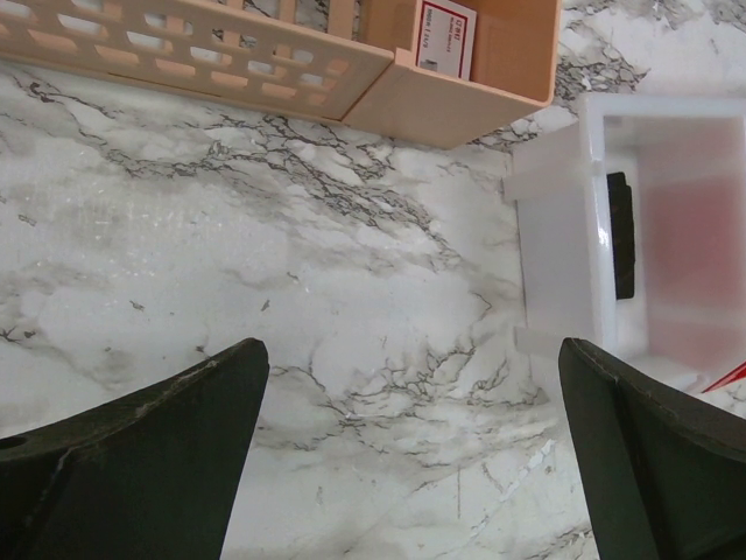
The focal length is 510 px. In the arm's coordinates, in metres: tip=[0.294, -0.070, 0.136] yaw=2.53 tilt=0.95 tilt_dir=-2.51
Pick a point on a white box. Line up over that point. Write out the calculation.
White box: at (683, 331)
Going straight down, the gripper lands at: (325, 323)
Offset right in the image ~ 0.219 m
Offset up in the image ~ -0.010 m
Image right, in the arm's axes = (cos(yaw), sin(yaw)) = (cos(2.53), sin(2.53)) = (-0.819, 0.574)
Image up, in the arm's axes = (-sin(yaw), cos(yaw)) = (-0.574, -0.819)
Move = offset right * image right + offset up * image up = 0.219 * (-0.819, 0.574) + (-0.010) * (-0.574, -0.819) = (-0.174, 0.134) m
Target = tip + move = (0.294, -0.070) + (-0.174, 0.134) = (0.120, 0.064) m
Distance to move = sqrt((-0.174)**2 + 0.134**2) = 0.220 m
Already lined up (within 0.02 m)? 0.220 >= 0.02, so no
